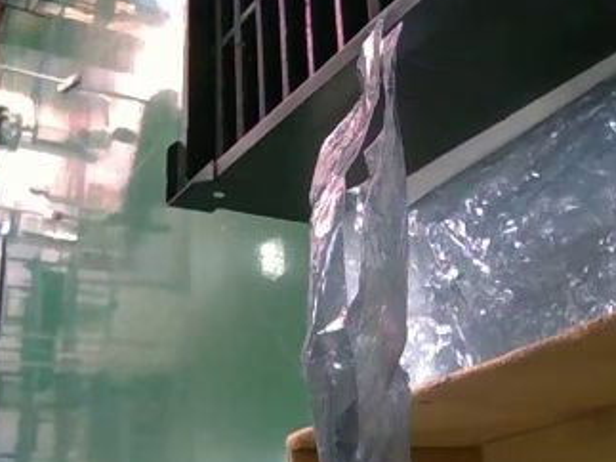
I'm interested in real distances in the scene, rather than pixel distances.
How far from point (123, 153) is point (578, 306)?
13.070ft

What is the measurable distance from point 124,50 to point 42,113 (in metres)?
1.902

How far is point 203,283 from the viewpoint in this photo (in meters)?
3.072

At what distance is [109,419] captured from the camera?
149.88 inches

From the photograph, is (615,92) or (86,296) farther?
(86,296)

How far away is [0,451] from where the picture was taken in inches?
226.54

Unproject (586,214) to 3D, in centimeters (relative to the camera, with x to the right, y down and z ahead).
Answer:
(17.7, -1.0, 47.5)

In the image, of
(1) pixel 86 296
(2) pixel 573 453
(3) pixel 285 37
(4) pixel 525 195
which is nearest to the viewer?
(2) pixel 573 453

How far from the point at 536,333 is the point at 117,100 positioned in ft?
13.879

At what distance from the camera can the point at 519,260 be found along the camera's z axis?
0.513m

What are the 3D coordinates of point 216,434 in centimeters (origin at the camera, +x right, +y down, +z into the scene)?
(-34.3, 76.1, 279.3)

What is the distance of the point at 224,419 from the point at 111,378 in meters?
1.324

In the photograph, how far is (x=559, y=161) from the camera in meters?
0.499

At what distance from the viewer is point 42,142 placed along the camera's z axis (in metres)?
5.912

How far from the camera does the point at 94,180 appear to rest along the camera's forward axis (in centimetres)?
463.9

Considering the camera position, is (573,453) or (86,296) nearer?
(573,453)

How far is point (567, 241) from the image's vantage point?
0.483 metres

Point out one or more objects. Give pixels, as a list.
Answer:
- emptied grey-blue bag (355,342)
